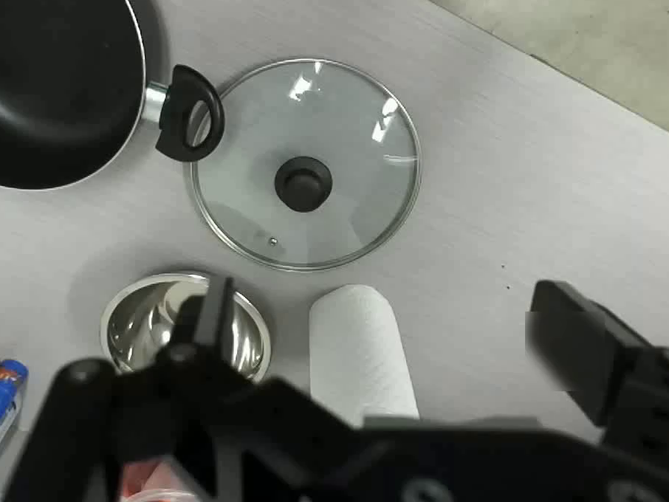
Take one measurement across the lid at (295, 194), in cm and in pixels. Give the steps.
Actual size ≈ 24.7 cm
Endpoints: (263, 265), (353, 67)
Size in pixels = √((353 - 263)² + (265 - 67)²) = 217 px
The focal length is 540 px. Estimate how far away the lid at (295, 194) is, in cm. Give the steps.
Depth = focal length × actual size / size in pixels = 540 × 24.7 / 217 = 61.5 cm
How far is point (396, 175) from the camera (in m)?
0.586
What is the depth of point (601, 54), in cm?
132.3
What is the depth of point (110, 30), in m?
0.534
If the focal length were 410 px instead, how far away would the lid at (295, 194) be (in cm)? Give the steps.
Depth = focal length × actual size / size in pixels = 410 × 24.7 / 217 = 46.7 cm
